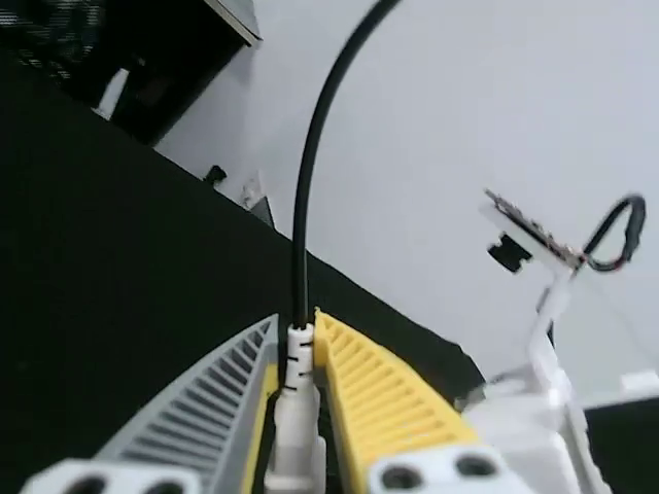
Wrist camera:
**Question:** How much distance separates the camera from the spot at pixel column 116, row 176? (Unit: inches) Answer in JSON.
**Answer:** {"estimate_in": 15.6}

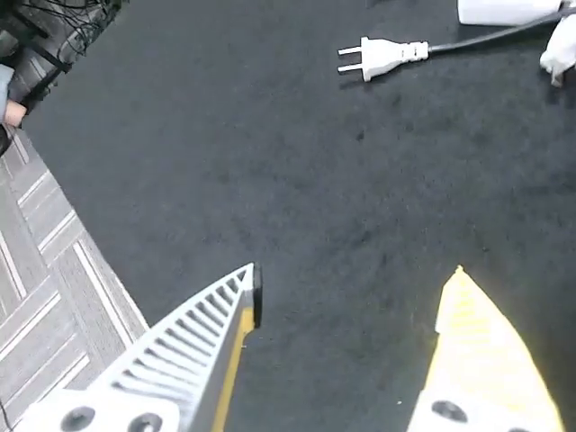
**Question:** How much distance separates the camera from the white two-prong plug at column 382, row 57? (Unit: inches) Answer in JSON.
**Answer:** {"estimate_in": 9.4}

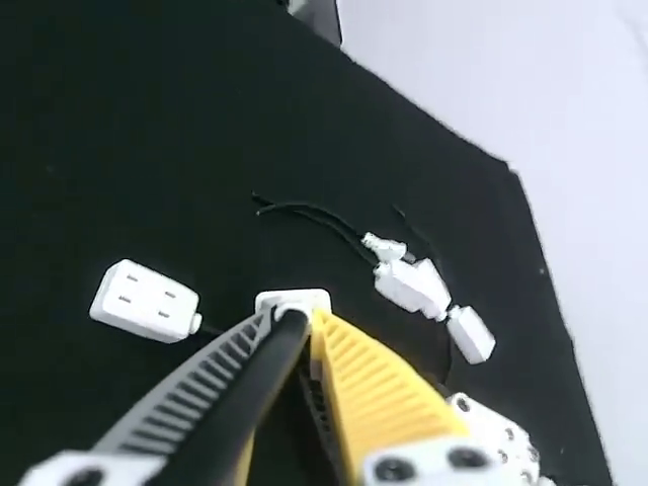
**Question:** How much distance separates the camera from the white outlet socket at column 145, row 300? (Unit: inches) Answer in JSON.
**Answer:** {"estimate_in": 9.7}

